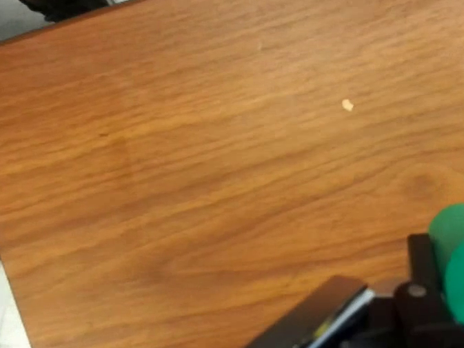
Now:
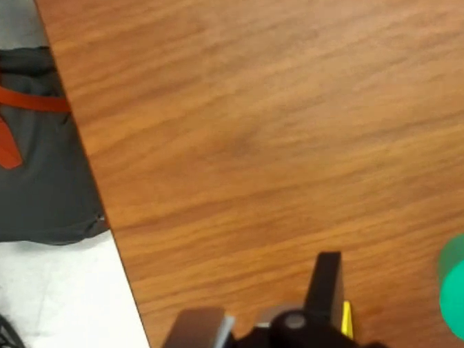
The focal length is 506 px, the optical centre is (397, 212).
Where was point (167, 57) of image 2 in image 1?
[83, 191]
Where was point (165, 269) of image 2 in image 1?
out of view
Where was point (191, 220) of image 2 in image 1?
[106, 340]
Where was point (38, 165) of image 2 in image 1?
out of view
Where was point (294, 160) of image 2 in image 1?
[201, 290]
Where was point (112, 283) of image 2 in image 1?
hidden
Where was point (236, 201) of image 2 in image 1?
[148, 325]
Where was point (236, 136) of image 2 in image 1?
[148, 266]
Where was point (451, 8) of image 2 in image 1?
[346, 161]
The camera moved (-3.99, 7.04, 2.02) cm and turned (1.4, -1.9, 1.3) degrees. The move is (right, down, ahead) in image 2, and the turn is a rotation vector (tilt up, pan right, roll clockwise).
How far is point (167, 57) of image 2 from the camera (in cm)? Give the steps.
In image 1: (83, 191)
Lens distortion: small
With the camera's turn undone = (83, 191) rotated by (-1.4, 1.9, -1.3) degrees = (106, 210)
Disparity in y = 210 − 57 = 153 px
Pixels from centre = 210 − 212 = -2 px
Depth = (focal length × move down − pixels from centre × move ahead) / disparity = (506 × 7.04 − (-2) × 2.02) / 153 = (3562.24 − (-4.04)) / 153 = 3566.28 / 153 = 23.3 cm
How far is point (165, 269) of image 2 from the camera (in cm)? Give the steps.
In image 1: out of view, so can't triangulate
Depth ≈ 24.2 cm
